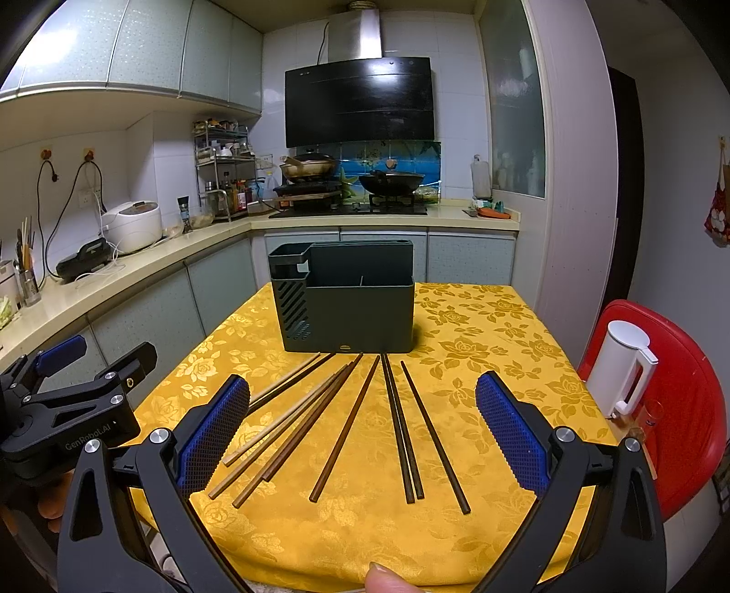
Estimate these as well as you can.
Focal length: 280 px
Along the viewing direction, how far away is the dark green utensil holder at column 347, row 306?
407mm

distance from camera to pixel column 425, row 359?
419mm

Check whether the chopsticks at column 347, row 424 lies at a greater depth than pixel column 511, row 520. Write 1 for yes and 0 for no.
1

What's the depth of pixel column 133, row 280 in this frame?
601mm

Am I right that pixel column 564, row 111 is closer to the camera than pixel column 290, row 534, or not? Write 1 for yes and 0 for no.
0

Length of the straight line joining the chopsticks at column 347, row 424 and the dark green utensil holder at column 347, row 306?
170mm

